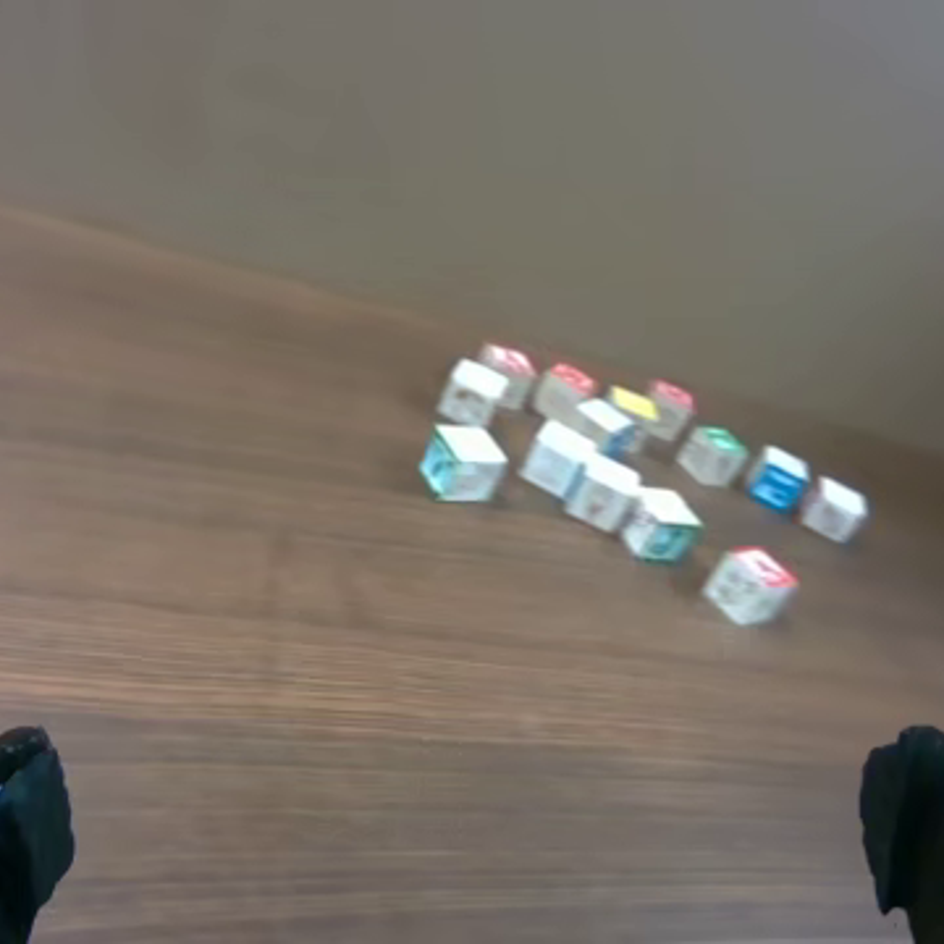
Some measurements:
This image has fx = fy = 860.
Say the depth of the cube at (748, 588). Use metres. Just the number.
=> 0.457
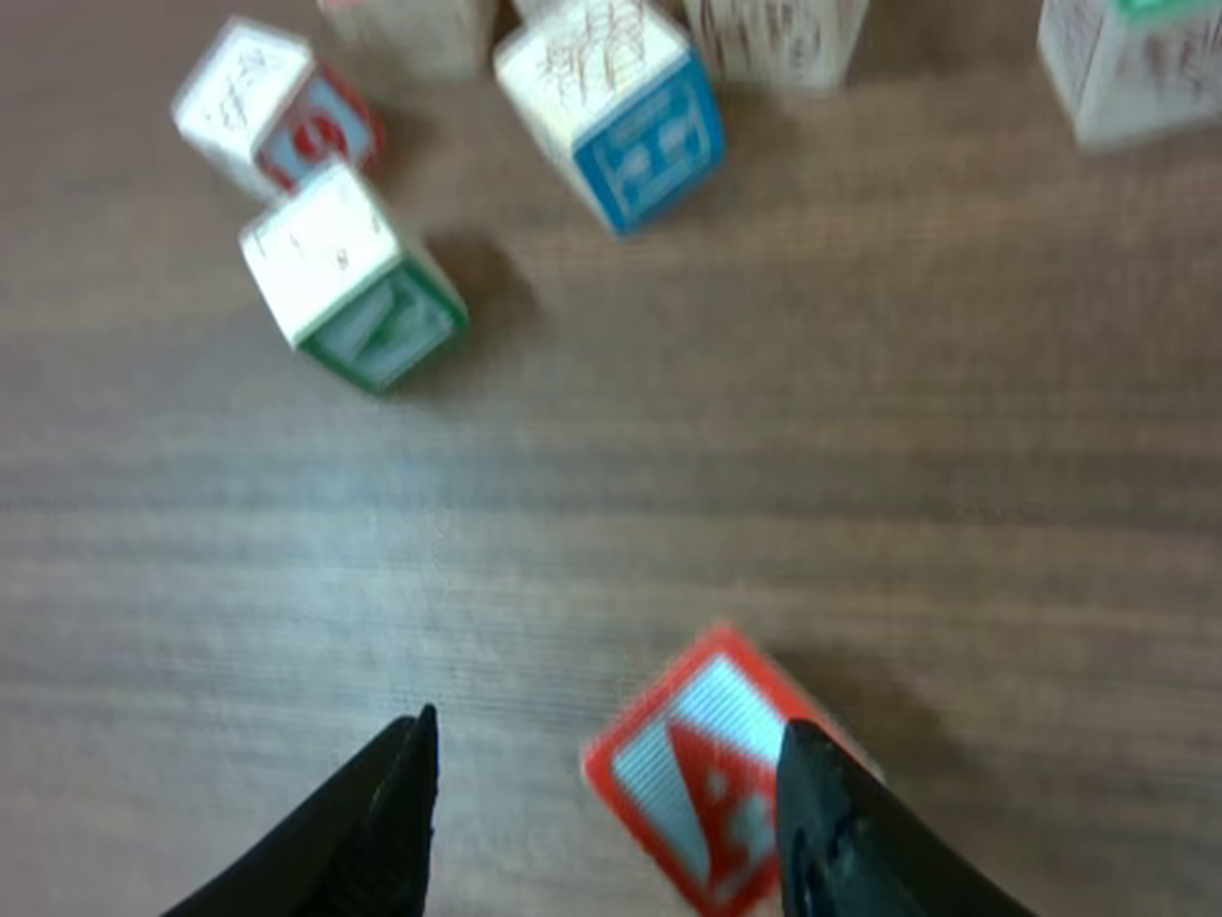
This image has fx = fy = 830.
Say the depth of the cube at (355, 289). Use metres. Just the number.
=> 0.159
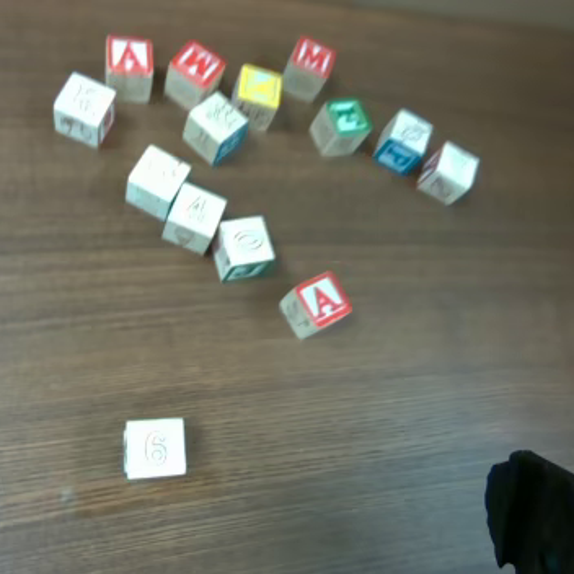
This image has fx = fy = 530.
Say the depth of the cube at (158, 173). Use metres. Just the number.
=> 0.332
